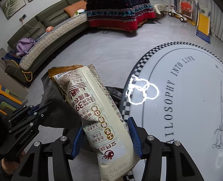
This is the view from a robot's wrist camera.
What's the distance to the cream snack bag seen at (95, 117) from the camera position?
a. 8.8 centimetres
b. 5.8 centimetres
a
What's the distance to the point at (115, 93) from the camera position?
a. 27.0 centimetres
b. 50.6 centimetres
b
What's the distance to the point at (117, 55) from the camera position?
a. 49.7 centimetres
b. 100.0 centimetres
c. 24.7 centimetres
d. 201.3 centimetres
b
